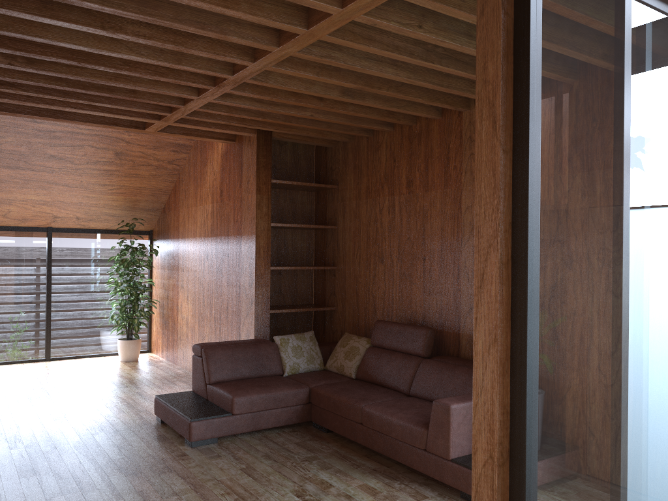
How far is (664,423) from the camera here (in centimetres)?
140

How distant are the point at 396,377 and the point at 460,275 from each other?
85cm

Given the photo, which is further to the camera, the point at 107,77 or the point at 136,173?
the point at 136,173

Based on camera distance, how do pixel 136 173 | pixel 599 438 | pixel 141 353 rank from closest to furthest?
pixel 599 438 < pixel 136 173 < pixel 141 353

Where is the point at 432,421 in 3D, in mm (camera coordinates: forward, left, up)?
(3189, -489, -926)

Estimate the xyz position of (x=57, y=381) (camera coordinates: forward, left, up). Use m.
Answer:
(5.68, 2.81, -1.25)

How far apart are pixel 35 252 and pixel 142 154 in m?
1.85

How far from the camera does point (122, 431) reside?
4.10 meters

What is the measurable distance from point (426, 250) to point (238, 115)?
174 centimetres

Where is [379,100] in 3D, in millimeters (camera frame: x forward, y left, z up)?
(3958, -250, 1047)

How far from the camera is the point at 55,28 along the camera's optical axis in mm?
2821

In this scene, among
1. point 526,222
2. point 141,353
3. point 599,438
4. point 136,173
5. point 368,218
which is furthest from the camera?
point 141,353

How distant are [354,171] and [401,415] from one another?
2.44 metres

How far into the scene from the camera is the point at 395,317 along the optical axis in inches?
185

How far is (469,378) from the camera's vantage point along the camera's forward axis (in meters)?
3.61

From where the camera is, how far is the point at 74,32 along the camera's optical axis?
2.87 meters

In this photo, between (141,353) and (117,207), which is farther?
(141,353)

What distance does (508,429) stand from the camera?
1747 mm

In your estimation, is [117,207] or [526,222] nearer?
[526,222]

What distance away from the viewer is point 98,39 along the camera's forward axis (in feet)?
9.63

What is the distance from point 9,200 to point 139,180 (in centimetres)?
133

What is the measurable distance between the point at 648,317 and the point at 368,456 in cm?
254

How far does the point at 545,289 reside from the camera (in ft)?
5.53
